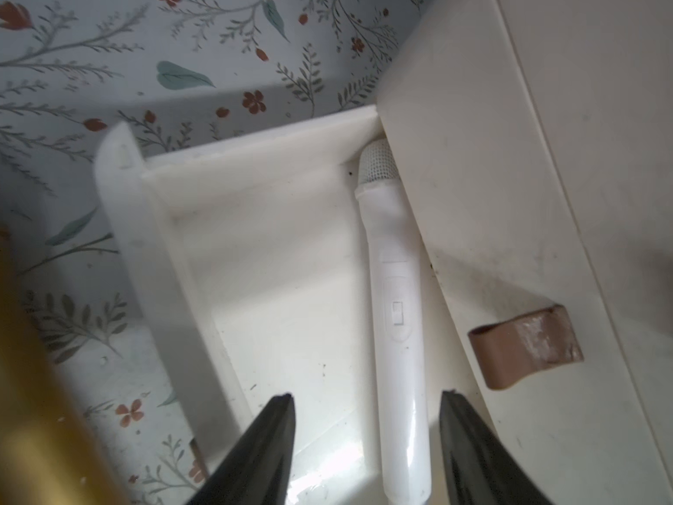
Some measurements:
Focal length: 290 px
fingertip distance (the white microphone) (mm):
103
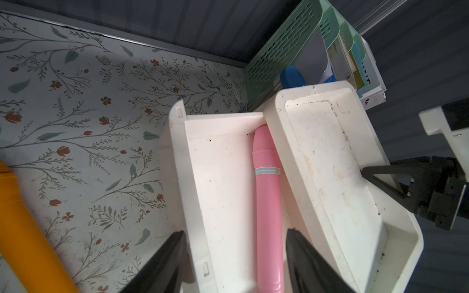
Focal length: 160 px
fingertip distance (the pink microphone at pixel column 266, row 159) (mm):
141
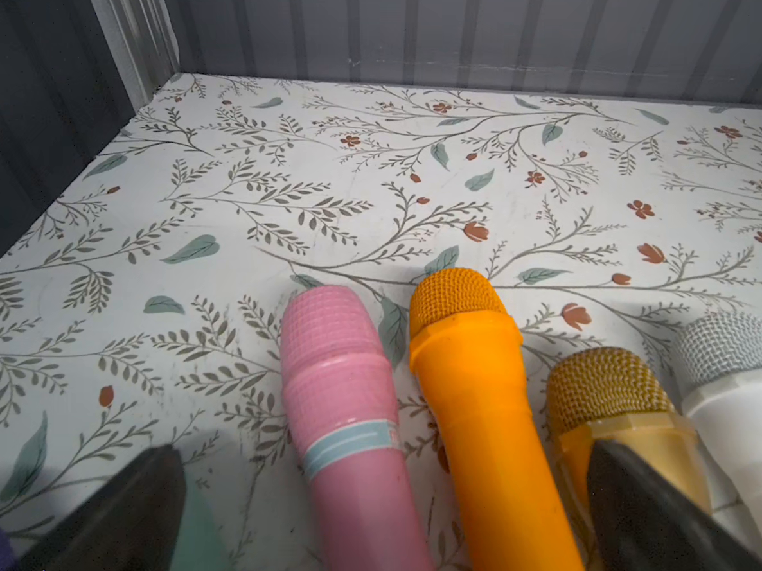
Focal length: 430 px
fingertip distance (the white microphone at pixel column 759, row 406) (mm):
158
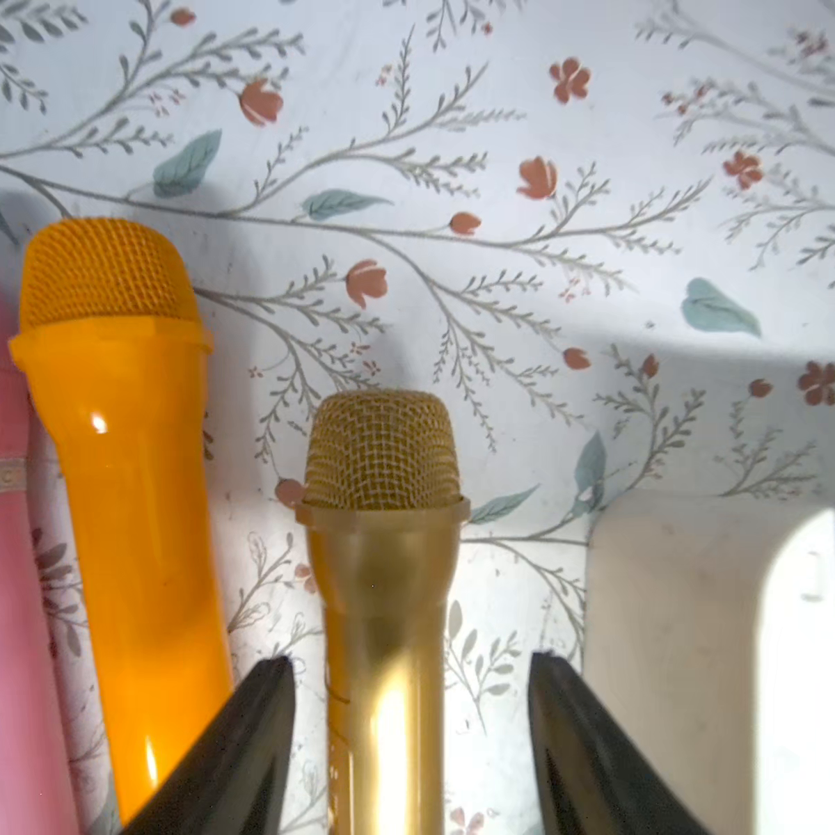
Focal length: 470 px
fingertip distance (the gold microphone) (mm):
36
